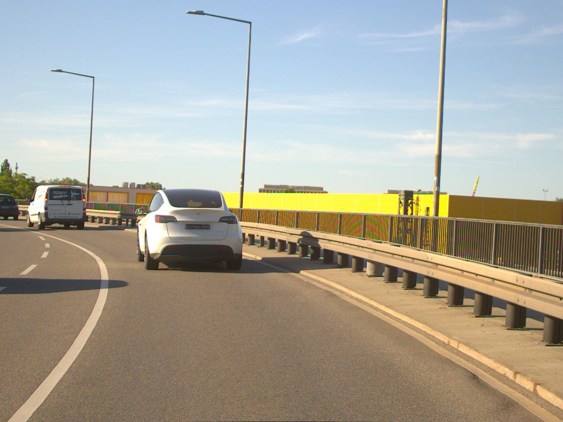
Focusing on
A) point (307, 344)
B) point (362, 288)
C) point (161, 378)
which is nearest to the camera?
point (161, 378)

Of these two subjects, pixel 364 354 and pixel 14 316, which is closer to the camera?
pixel 364 354

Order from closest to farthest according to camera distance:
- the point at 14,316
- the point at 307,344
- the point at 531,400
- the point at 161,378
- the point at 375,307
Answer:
the point at 531,400 → the point at 161,378 → the point at 307,344 → the point at 14,316 → the point at 375,307

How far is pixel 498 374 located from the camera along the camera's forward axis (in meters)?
10.2

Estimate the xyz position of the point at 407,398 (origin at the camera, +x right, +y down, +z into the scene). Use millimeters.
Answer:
(939, 1390, 8974)

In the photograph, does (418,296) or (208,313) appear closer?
(208,313)

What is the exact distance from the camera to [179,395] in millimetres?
8933

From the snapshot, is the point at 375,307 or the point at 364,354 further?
the point at 375,307

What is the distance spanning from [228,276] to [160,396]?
38.8 ft

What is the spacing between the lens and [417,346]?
39.3ft

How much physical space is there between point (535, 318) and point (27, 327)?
5554 millimetres

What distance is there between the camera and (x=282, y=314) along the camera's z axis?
1484 cm

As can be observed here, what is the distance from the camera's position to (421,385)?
9676 millimetres

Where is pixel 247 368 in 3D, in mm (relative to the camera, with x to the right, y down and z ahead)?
(-287, 1333, 10304)

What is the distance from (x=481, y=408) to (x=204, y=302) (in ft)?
26.6

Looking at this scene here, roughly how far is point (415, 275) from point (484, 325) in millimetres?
5070

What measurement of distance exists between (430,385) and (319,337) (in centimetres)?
302

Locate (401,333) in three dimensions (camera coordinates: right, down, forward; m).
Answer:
(1.29, 1.31, 12.98)

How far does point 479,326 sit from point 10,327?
5113 mm

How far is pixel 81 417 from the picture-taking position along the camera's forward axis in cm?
805

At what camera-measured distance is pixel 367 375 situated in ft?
33.0

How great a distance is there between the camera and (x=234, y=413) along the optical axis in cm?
817

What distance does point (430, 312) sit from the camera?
47.9 ft
